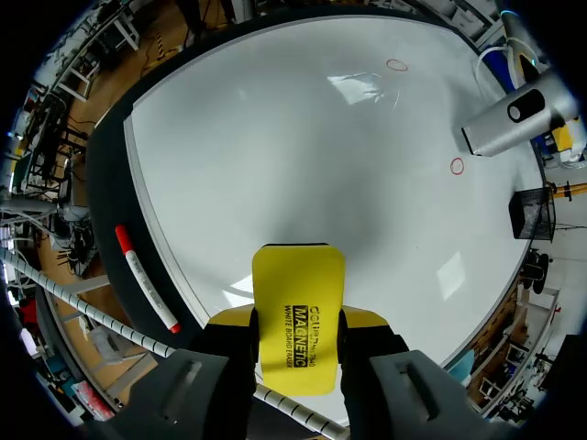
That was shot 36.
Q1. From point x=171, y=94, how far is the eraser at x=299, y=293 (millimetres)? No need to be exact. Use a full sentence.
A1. The direct distance between point x=171, y=94 and the eraser at x=299, y=293 works out to 277mm.

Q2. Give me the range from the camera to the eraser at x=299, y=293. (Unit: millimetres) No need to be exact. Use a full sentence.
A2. The photo places the eraser at x=299, y=293 at a depth of 91mm.

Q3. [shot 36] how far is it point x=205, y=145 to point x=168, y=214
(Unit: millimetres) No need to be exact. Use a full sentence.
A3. The distance separating point x=205, y=145 and point x=168, y=214 is roughly 81mm.

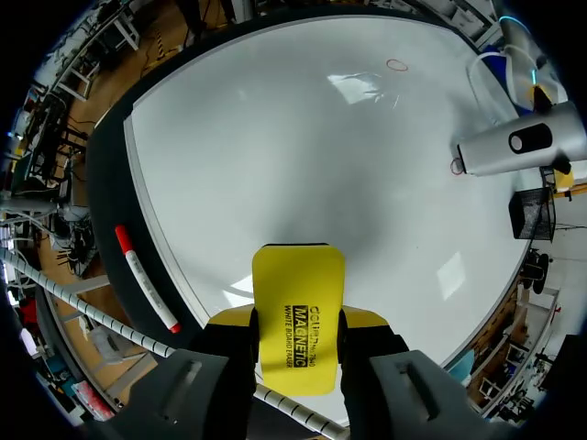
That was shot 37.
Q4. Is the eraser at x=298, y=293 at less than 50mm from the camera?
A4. No

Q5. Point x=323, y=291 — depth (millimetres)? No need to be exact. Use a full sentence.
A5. In camera coordinates, point x=323, y=291 has a depth of 91mm.

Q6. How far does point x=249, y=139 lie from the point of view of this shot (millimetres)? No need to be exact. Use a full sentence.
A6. Point x=249, y=139 sits 172mm from the camera.

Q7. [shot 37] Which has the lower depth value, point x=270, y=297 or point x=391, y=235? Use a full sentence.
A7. Checking point x=270, y=297 against point x=391, y=235, the one with less depth is point x=270, y=297.

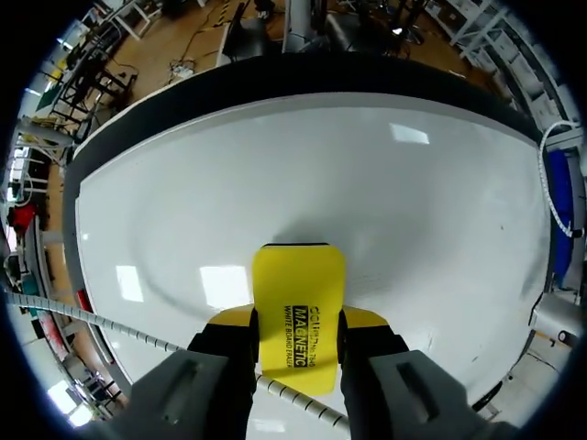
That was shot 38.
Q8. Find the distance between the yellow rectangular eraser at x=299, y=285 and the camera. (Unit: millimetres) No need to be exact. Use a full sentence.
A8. The yellow rectangular eraser at x=299, y=285 is at a depth of 90mm.

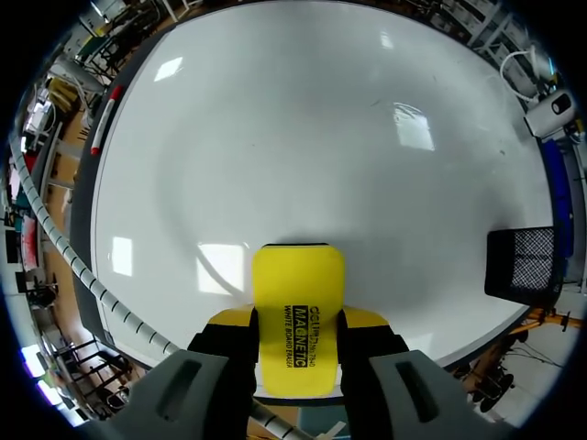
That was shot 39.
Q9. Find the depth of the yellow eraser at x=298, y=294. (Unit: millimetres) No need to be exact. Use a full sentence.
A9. The z-distance from the camera to the yellow eraser at x=298, y=294 is 96mm.

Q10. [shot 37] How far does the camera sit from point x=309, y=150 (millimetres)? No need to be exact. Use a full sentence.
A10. Point x=309, y=150 appears at a camera distance of 173mm.

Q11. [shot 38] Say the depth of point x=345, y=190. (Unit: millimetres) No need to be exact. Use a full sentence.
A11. By my estimate, point x=345, y=190 is 134mm from the camera.

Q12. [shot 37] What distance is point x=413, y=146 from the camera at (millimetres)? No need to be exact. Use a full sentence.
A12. Looking through the camera, point x=413, y=146 is about 177mm away.

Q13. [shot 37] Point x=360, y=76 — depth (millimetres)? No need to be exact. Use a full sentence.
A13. Point x=360, y=76 is at a depth of 177mm.

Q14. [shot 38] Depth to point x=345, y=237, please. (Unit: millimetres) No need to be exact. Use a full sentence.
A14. The camera is separated from point x=345, y=237 by 135mm.

